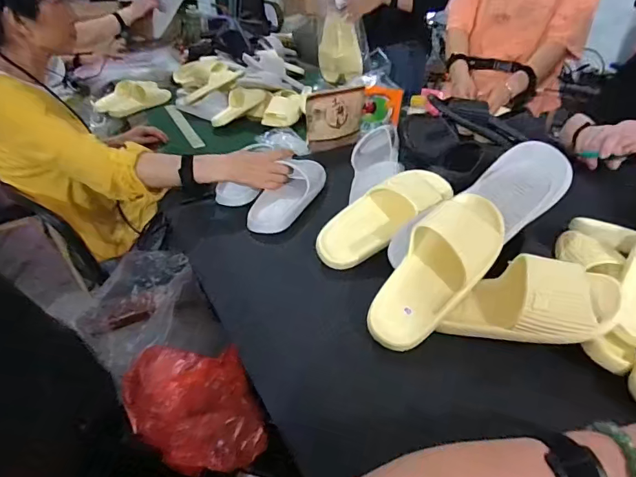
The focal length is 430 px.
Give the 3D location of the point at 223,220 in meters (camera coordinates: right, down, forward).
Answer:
(-0.182, -0.035, 0.833)

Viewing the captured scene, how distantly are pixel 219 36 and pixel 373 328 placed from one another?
167.1 cm

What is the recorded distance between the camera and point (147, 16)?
75.55 inches

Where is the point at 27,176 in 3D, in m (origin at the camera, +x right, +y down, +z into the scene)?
(-0.609, -0.129, 0.909)

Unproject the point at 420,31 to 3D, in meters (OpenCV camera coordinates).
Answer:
(0.423, -0.856, 1.791)

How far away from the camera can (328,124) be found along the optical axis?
43.40 inches

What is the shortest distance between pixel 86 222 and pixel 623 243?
1077mm

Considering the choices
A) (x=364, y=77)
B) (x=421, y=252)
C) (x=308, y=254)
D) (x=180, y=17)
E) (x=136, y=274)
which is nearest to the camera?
(x=421, y=252)

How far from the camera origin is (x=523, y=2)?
47.70 inches

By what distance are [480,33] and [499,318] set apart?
104.8 centimetres

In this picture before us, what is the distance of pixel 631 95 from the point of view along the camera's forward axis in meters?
1.085

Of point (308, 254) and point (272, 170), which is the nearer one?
point (308, 254)

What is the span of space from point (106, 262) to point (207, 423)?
0.629 m

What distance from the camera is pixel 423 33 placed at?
180.1 cm

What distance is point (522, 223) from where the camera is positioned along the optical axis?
641 millimetres

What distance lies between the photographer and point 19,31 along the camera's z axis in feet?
2.864

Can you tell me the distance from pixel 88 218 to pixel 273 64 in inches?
34.74

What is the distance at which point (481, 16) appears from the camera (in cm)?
127.3

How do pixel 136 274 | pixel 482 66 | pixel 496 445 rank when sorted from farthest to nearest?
pixel 482 66 > pixel 136 274 > pixel 496 445

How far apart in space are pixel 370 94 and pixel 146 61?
141.4cm

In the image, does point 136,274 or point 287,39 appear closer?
point 136,274

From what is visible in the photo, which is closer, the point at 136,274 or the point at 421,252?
the point at 421,252

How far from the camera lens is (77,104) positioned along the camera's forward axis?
178.2 centimetres
